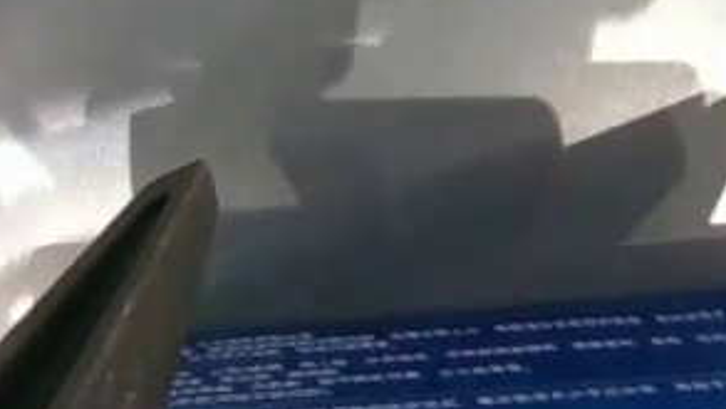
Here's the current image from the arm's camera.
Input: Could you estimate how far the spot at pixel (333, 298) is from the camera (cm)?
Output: 17.0 centimeters
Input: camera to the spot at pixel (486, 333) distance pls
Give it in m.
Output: 0.154 meters
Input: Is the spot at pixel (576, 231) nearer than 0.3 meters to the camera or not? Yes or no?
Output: Yes
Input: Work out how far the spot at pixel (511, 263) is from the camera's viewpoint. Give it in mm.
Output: 165 millimeters
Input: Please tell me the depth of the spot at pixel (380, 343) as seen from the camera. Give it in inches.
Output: 6.1 inches
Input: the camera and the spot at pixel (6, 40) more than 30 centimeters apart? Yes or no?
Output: No
